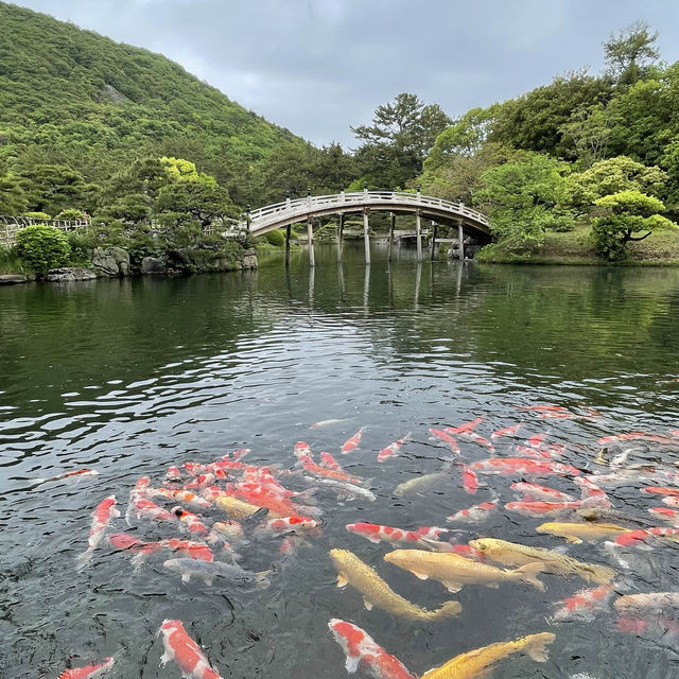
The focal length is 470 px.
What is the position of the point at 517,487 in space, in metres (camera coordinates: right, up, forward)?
(2.29, -1.91, 6.06)

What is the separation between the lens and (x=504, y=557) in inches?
186

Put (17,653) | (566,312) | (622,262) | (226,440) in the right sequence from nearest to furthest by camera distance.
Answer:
(17,653) → (226,440) → (566,312) → (622,262)

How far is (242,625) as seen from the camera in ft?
13.5

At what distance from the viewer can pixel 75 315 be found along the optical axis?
57.8 ft

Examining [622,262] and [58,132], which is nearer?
[622,262]

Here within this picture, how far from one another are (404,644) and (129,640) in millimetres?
2318

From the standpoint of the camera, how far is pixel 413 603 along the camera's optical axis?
4.29m

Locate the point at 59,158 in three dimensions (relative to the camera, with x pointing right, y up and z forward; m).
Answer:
(-28.69, 18.57, 48.16)

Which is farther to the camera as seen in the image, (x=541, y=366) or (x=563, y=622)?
(x=541, y=366)

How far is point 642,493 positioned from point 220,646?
17.3ft

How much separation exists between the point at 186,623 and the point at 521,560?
3.26m

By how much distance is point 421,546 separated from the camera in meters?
4.95

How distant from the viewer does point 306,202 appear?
113 feet

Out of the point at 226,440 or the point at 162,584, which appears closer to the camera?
the point at 162,584

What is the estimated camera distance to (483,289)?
993 inches

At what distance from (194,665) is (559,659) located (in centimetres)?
292

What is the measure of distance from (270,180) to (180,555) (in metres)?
71.7

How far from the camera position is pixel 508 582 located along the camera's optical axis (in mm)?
4527

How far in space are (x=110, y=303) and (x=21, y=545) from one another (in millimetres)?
16871

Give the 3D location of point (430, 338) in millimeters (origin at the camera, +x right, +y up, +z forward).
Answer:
(2821, 16, 14594)

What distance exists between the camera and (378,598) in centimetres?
433

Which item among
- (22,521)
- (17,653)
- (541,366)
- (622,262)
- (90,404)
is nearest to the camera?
(17,653)
